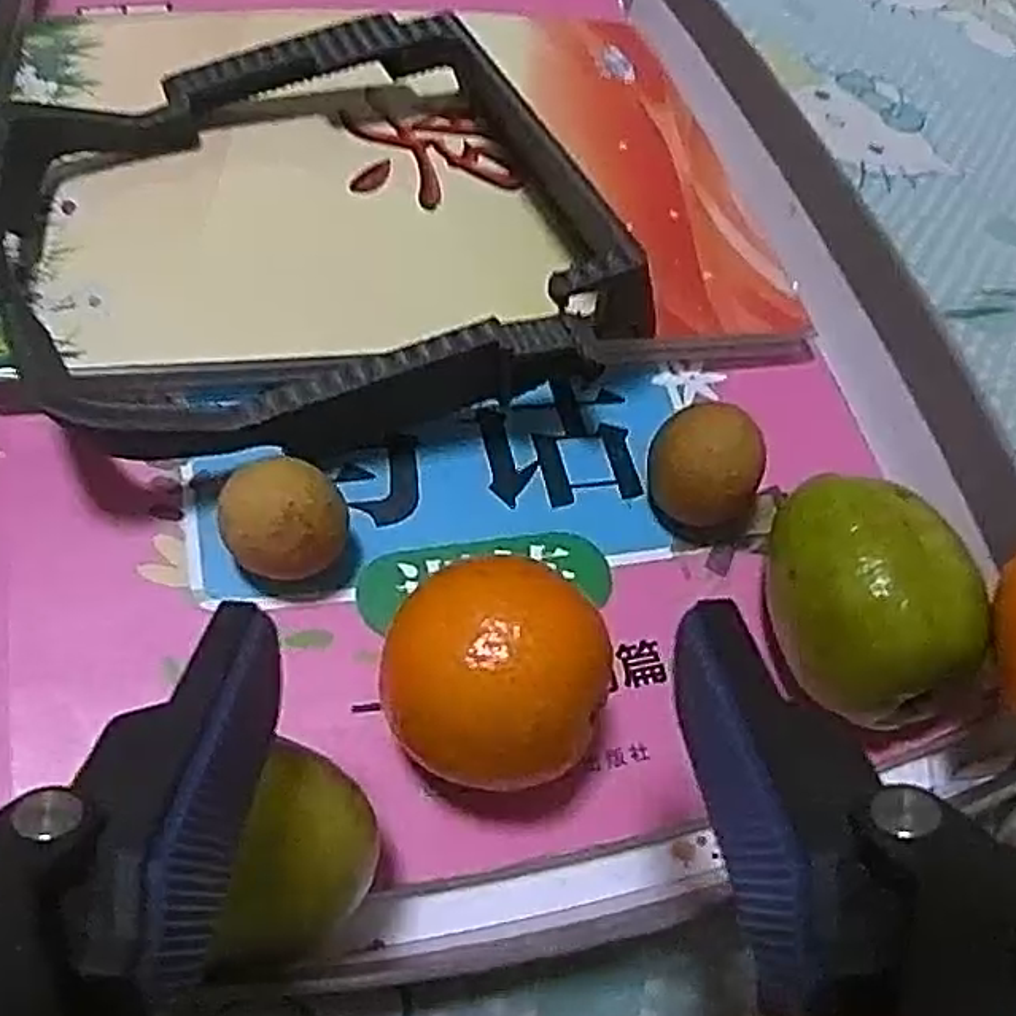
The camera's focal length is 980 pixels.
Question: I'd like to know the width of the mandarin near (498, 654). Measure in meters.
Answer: around 0.036 meters

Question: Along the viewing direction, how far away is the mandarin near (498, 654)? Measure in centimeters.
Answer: around 14.4 centimeters

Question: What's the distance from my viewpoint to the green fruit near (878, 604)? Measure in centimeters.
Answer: around 16.6 centimeters

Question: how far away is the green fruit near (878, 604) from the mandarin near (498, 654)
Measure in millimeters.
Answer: around 74 millimeters

